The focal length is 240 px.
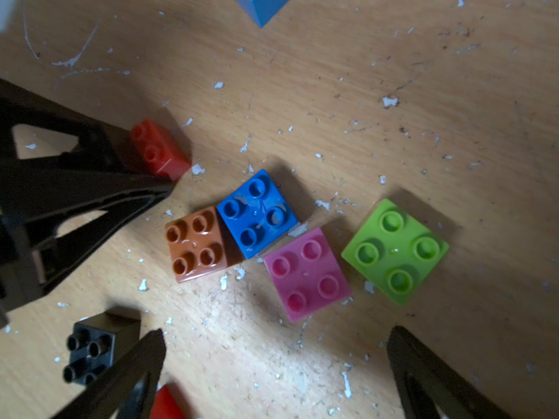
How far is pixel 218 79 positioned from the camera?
15.0cm

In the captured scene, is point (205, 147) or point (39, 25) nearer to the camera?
point (205, 147)

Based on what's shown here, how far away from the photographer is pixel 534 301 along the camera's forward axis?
10.8 cm

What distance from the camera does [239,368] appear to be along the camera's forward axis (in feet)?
0.434

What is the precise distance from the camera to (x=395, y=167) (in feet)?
0.406

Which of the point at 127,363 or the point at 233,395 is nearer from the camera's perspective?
the point at 127,363

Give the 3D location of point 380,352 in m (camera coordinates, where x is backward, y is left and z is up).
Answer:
(-0.119, -0.050, -0.066)

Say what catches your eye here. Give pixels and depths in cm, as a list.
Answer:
- black brick (93, 348): 13.0 cm

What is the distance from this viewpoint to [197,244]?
4.82 inches

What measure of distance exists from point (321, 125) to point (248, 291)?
0.319 feet

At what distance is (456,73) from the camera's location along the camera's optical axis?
0.121 meters

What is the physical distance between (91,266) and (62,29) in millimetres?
182

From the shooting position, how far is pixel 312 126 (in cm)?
13.4

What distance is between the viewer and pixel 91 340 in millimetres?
133

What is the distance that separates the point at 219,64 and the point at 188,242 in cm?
10.8

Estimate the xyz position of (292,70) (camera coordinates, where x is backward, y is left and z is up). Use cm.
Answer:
(-13.9, -0.8, 7.7)

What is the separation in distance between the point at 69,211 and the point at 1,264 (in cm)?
2.5

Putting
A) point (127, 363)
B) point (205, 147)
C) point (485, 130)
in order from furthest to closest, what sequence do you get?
1. point (205, 147)
2. point (485, 130)
3. point (127, 363)
